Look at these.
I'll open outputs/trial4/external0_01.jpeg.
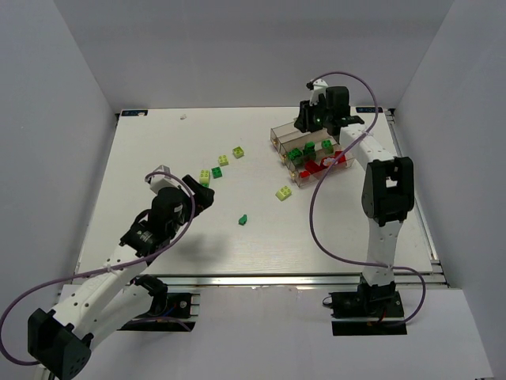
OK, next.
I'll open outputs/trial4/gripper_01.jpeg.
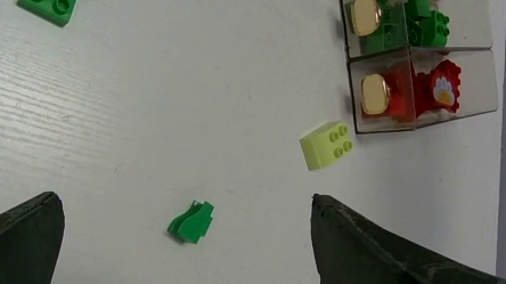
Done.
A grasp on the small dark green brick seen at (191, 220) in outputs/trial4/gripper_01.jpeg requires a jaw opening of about 2.3 centimetres.
